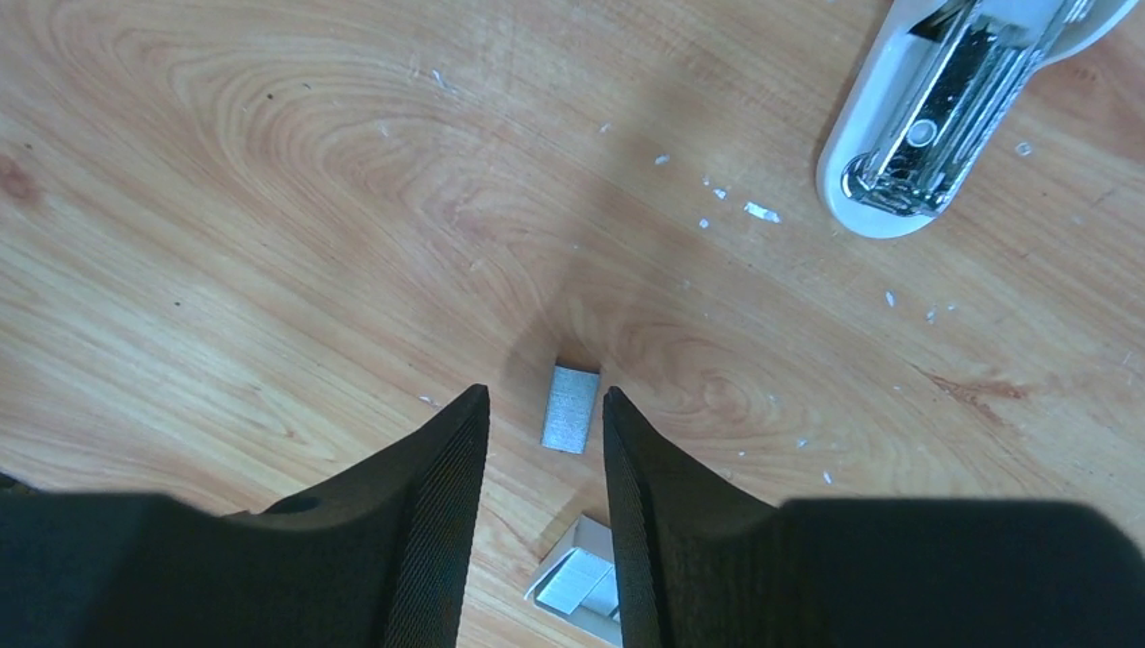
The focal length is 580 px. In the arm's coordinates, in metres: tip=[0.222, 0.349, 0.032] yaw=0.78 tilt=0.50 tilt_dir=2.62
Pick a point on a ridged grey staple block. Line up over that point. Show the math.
Ridged grey staple block: at (574, 388)
Spot straight below the gripper: (549, 382)
Offset right in the image ≈ 0.006 m
Offset up in the image ≈ -0.001 m
Image right, in the arm's axes = (cos(yaw), sin(yaw)) = (cos(0.78), sin(0.78)) = (0.711, 0.703)
Image up, in the arm's axes = (-sin(yaw), cos(yaw)) = (-0.703, 0.711)
Move = offset right * image right + offset up * image up = 0.006 * (0.711, 0.703) + (-0.001) * (-0.703, 0.711) = (0.005, 0.004) m
Goal = tip + move = (0.222, 0.349) + (0.005, 0.004) = (0.227, 0.353) m
Length of the move = sqrt(0.005^2 + 0.004^2) = 0.006 m
Lined up before the move (within 0.02 m)? 0.006 < 0.02, so yes
